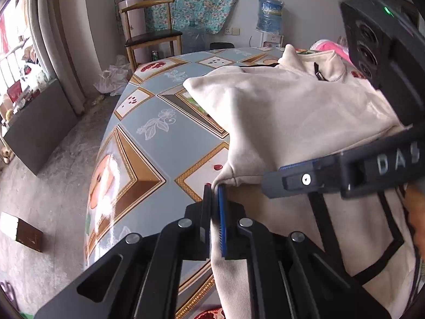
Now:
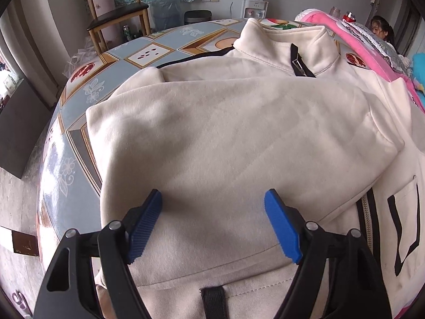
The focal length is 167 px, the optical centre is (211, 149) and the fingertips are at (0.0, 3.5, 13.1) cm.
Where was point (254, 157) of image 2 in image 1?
[308, 114]
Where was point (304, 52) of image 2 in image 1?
[322, 69]
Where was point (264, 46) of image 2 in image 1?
[298, 63]
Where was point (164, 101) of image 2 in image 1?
[250, 81]
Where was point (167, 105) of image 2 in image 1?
[253, 83]
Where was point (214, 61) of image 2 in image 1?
[269, 69]
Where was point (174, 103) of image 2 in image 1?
[257, 84]
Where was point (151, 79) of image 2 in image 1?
[236, 70]
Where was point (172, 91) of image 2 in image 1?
[253, 77]
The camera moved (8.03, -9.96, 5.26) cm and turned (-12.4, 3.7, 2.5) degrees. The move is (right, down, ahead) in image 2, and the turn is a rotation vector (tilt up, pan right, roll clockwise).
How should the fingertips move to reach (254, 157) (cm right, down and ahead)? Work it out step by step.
Same point in image 1: (308, 114)
Lens distortion: too large to triangulate
Estimated depth ≈ 12.9 cm
Right of the camera ≈ 3.5 cm
Down from the camera ≈ 0.6 cm
Offset = (right, down, depth) - fingertips = (3.5, 0.6, 12.9) - (0.0, 3.5, 13.1) = (3.5, -2.9, -0.2) cm
Between the fingers? no
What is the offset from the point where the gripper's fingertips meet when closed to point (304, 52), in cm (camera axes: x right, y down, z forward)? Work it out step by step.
Same point in image 1: (322, 69)
Lens distortion: too large to triangulate
Estimated depth ≈ 19.9 cm
Right of the camera ≈ 14.6 cm
Down from the camera ≈ -15.3 cm
Offset = (right, down, depth) - fingertips = (14.6, -15.3, 19.9) - (0.0, 3.5, 13.1) = (14.6, -18.8, 6.8) cm
Between the fingers? no
